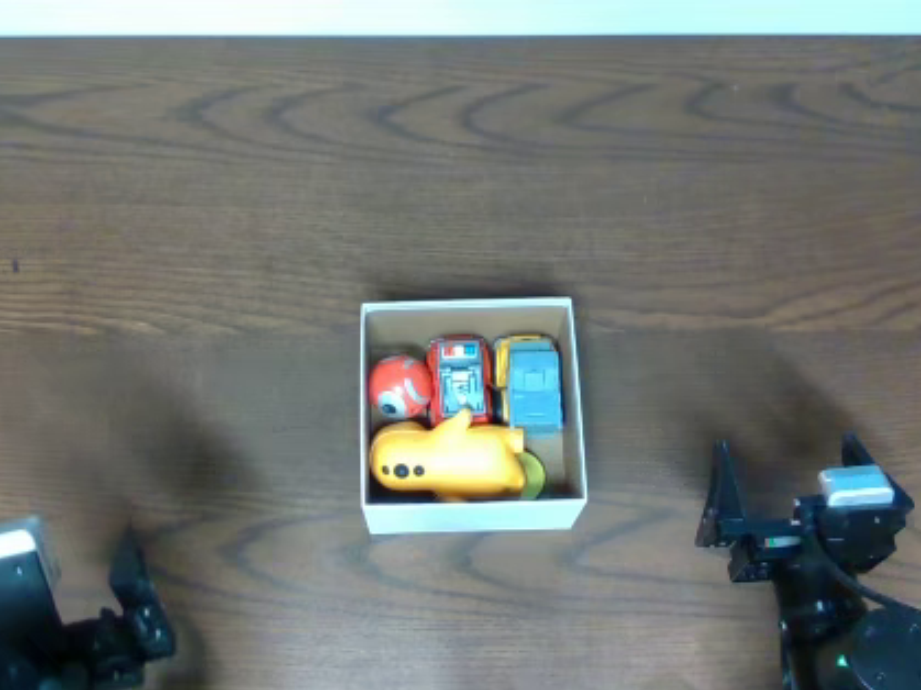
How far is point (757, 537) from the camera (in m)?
0.693
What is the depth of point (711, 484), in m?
0.757
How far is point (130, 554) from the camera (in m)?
0.619
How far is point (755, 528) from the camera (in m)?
0.696
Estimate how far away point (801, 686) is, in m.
0.674
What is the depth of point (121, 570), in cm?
60.1
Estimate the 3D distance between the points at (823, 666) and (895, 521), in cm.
14.4
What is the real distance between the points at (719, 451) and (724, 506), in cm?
5.5
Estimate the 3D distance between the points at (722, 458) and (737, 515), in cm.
5.5
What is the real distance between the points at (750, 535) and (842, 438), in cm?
12.9
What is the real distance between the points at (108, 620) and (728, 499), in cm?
42.5
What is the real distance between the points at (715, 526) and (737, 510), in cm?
1.9
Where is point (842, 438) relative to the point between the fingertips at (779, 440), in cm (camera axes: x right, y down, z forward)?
4.7, -0.2, -0.3
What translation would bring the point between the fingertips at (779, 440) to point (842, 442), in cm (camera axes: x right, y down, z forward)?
4.7, 0.2, -0.2
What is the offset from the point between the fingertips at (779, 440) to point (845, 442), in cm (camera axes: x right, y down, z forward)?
4.7, 0.1, -0.6
